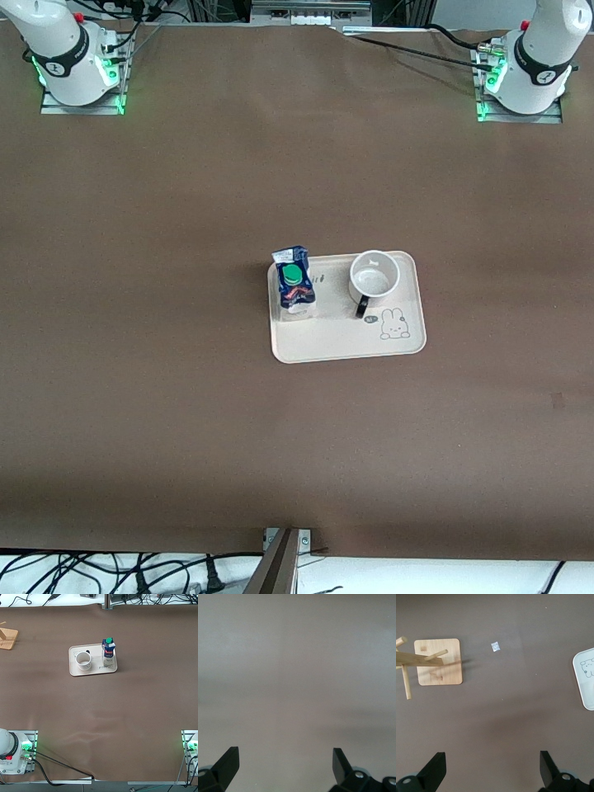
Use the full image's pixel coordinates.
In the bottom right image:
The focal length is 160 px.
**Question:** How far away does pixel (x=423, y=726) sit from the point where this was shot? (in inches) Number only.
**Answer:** 24.8

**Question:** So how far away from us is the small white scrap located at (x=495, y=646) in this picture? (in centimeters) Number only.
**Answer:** 56.8

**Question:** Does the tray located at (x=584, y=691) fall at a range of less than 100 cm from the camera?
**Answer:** Yes.

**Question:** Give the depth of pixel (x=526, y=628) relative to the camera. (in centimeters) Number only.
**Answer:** 55.2

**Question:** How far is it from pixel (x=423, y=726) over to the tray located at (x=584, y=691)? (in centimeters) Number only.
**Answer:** 62.2

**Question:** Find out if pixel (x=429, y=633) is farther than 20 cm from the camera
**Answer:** Yes.

